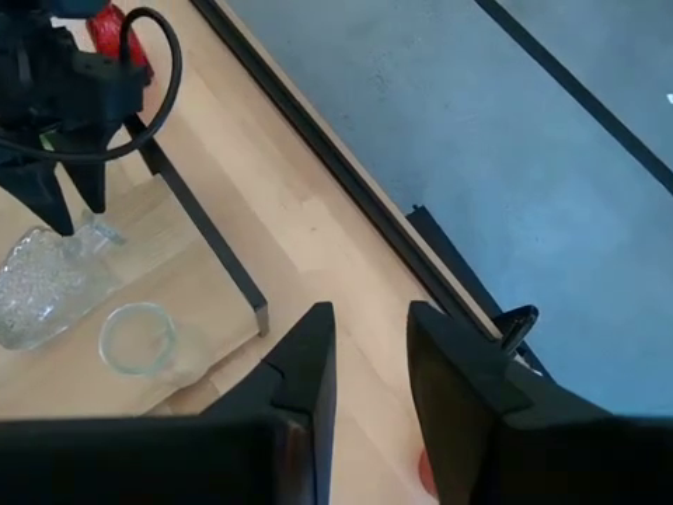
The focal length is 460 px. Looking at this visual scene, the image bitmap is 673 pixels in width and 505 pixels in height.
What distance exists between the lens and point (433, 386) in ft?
0.275

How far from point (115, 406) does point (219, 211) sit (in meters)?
0.225

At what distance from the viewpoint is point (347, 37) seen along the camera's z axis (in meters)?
1.651

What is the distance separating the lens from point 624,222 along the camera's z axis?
1.563 meters

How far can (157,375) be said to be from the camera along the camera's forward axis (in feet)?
1.356

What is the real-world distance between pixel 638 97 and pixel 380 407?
181.4 centimetres

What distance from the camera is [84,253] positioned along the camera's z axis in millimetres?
436

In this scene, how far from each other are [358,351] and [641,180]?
1.585 m

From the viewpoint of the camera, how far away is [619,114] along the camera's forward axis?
169.4 cm

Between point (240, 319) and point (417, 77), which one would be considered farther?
point (417, 77)

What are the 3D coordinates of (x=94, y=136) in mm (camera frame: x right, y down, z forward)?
(-194, -93, 355)

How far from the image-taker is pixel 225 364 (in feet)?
1.511

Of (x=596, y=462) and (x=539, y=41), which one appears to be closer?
(x=596, y=462)

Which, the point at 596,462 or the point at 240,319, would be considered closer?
the point at 596,462

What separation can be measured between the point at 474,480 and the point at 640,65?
7.181 feet

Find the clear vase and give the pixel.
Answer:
[39, 286]

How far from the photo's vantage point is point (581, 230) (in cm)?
153.4

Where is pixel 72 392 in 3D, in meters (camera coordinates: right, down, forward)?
(-0.239, 0.126, 0.399)
